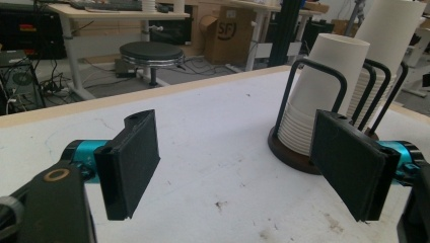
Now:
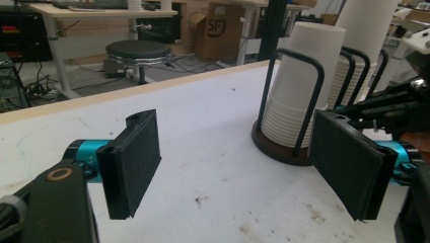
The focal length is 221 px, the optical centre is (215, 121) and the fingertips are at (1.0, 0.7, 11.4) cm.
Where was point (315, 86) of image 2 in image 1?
[337, 97]
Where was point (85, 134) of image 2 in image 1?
[106, 134]
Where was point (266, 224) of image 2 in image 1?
[285, 231]
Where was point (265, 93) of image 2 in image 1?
[284, 101]
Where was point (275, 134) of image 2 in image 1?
[293, 142]
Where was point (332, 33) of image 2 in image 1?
[356, 47]
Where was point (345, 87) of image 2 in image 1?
[365, 98]
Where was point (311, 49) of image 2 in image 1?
[334, 61]
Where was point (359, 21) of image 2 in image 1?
[380, 34]
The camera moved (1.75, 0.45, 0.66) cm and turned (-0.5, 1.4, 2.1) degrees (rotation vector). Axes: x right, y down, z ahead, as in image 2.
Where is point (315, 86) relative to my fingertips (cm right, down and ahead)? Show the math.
In image 1: (337, 97)
Lens distortion: small
With the camera's turn undone = (337, 97) rotated by (0.5, -1.4, -2.1) degrees = (329, 91)
Parallax in x = 329 − 315 = 14 px
Pixels from centre = 329 − 215 = 114 px
Depth = (focal length × move right − pixels from centre × move ahead) ÷ parallax = (221 × 1.75 − 114 × 0.66) ÷ 14 = (386.75 − 75.24) ÷ 14 = 311.51 ÷ 14 = 22.3 cm
Right of the camera = (x − centre x) × depth ÷ focal length = (315 − 215) × 22.3 ÷ 221 = 10.1 cm
Down from the camera = (y − centre y) × depth ÷ focal length = (86 − 121) × 22.3 ÷ 221 = -3.5 cm
From the fingertips = (right, down, depth) − fingertips = (10.1, -3.5, 22.3) − (1.0, 0.7, 11.4) = (9.1, -4.2, 10.9) cm
Would closing now pinch that exact spot? no
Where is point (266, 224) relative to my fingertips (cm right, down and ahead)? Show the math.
In image 1: (285, 231)
Lens distortion: small
With the camera's turn undone = (285, 231) rotated by (0.5, -1.4, -2.1) degrees = (283, 225)
Parallax in x = 283 − 266 = 17 px
Pixels from centre = 283 − 215 = 68 px
Depth = (focal length × move right − pixels from centre × move ahead) ÷ parallax = (221 × 1.75 − 68 × 0.66) ÷ 17 = (386.75 − 44.88) ÷ 17 = 341.87 ÷ 17 = 20.1 cm
Right of the camera = (x − centre x) × depth ÷ focal length = (266 − 215) × 20.1 ÷ 221 = 4.6 cm
Down from the camera = (y − centre y) × depth ÷ focal length = (224 − 121) × 20.1 ÷ 221 = 9.4 cm
From the fingertips = (right, down, depth) − fingertips = (4.6, 9.4, 20.1) − (1.0, 0.7, 11.4) = (3.6, 8.7, 8.7) cm
Would closing now pinch that exact spot? no
